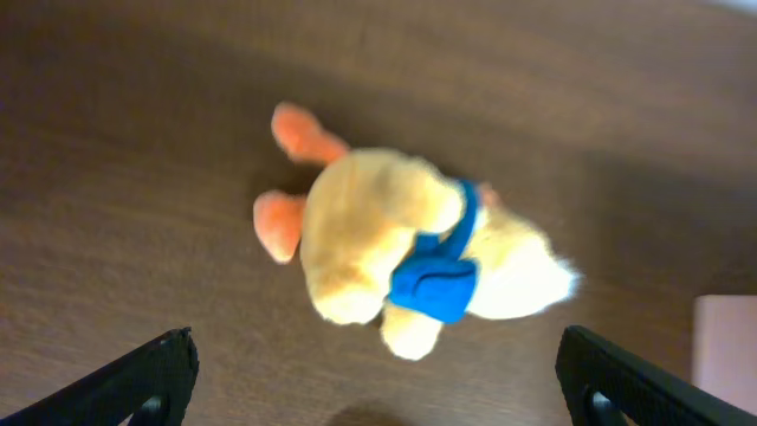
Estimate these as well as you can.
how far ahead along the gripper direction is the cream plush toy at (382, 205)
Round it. 6 centimetres
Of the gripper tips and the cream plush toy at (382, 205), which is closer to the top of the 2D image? the cream plush toy at (382, 205)
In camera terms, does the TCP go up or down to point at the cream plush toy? up
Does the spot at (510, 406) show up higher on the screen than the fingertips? no
